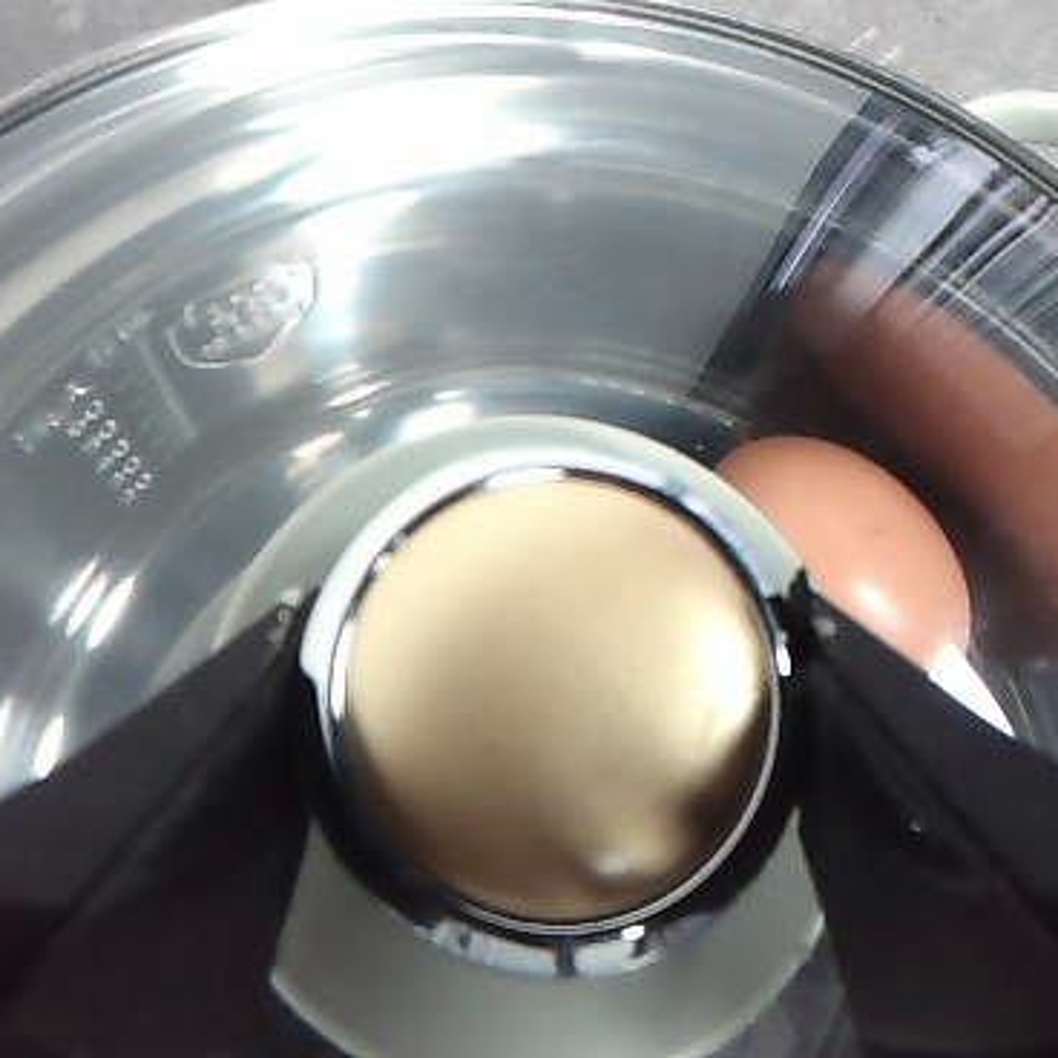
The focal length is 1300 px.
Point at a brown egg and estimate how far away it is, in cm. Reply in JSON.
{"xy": [878, 553], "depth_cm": 23.1}
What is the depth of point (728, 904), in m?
0.111
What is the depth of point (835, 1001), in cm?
14.3
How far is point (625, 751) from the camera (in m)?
0.105
